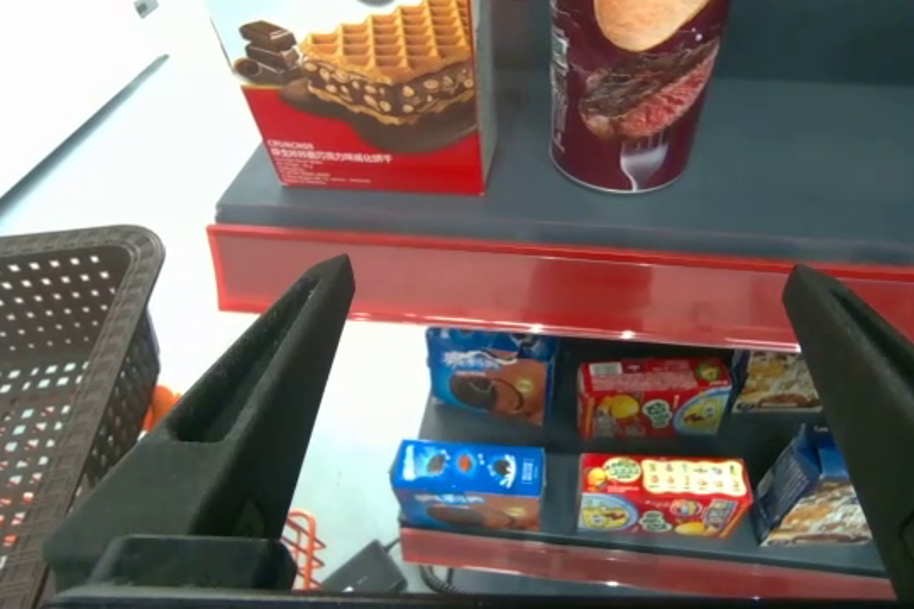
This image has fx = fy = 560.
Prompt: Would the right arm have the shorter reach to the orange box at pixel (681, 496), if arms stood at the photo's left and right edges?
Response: Yes

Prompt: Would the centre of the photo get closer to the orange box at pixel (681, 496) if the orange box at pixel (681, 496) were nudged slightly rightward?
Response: No

